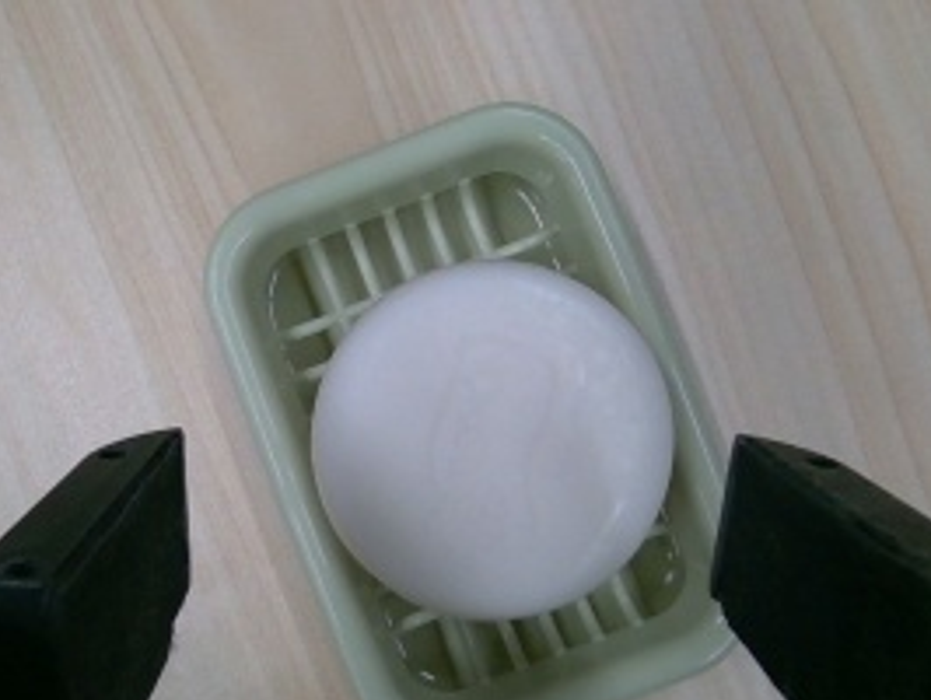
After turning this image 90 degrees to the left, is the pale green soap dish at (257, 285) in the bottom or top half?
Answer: bottom
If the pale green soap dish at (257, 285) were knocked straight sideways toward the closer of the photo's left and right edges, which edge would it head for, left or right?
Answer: left
